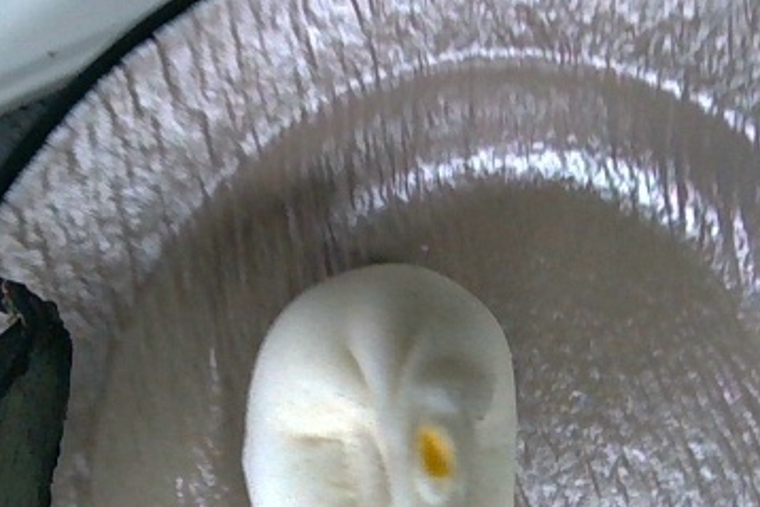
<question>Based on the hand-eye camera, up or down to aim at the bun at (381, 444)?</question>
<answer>down</answer>
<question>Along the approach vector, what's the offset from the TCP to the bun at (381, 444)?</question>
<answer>roughly 1.4 centimetres</answer>
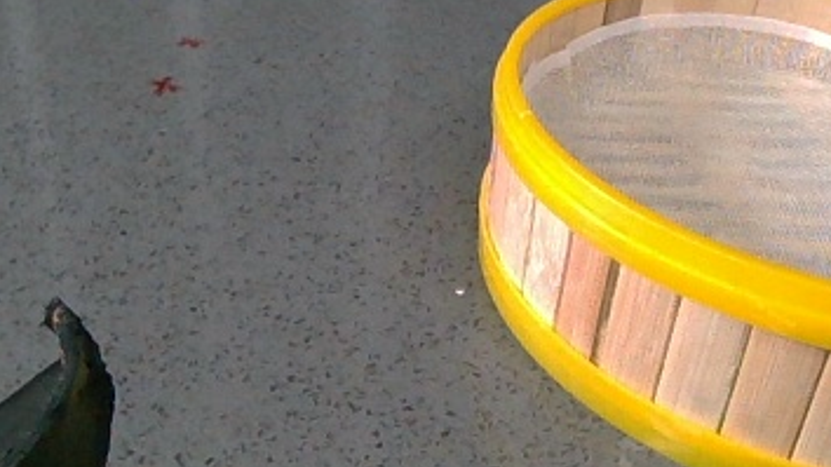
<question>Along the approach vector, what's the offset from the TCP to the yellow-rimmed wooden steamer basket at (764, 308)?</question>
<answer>roughly 9.5 centimetres</answer>
